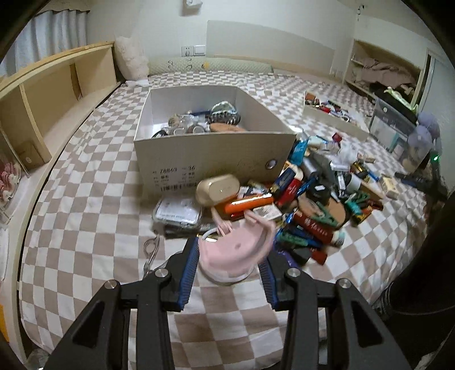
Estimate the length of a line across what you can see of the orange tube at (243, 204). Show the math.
True size ≈ 8.2 cm
Endpoints: (224, 209), (272, 197)
Apparent size = √((272 - 224)² + (209 - 197)²) = 49 px
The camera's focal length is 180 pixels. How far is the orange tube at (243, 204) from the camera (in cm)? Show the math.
Distance = focal length × true size / apparent size = 180 × 8.2 / 49 = 30.1 cm
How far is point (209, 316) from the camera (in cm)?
17.0
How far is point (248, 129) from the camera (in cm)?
43.9
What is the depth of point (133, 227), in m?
0.239
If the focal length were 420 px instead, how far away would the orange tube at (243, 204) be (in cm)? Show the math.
Distance = focal length × true size / apparent size = 420 × 8.2 / 49 = 70.3 cm
